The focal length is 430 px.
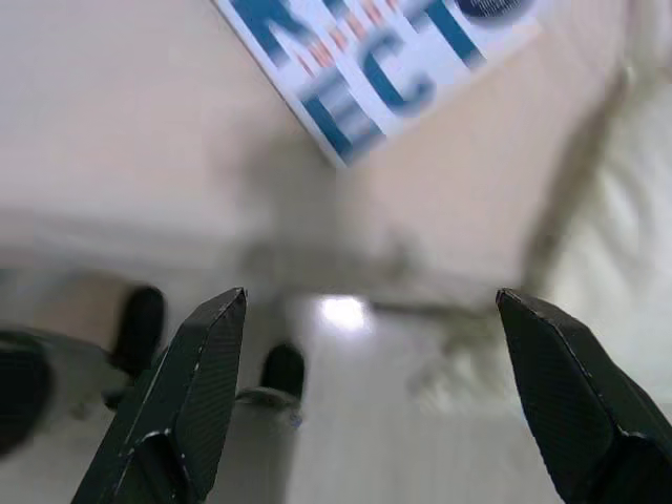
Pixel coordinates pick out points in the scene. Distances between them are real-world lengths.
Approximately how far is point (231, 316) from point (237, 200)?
0.512 feet

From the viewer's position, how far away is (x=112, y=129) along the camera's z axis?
0.738 feet

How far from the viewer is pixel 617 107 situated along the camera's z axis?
0.256 meters

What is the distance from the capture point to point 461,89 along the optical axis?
0.246 meters

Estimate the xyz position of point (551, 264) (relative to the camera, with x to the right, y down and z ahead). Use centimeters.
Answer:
(13.0, 1.0, 25.6)

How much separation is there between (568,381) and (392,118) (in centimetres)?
18.6

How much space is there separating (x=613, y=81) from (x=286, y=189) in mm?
214

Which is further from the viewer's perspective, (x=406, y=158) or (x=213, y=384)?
(x=406, y=158)

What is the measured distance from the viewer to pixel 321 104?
233 millimetres

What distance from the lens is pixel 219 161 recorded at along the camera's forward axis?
0.763 feet

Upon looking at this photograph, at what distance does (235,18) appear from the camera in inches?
8.99

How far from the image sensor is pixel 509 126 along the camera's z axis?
252 mm

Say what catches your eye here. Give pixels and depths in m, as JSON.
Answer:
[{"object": "packet", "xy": [378, 63], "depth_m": 0.228}]

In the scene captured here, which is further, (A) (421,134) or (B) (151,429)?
(A) (421,134)

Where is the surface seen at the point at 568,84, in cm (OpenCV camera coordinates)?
(14.2, -9.9, 26.0)

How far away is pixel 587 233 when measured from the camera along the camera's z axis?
0.778ft

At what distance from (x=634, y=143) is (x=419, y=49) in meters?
0.126

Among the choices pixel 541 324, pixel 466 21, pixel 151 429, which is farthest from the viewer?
pixel 466 21
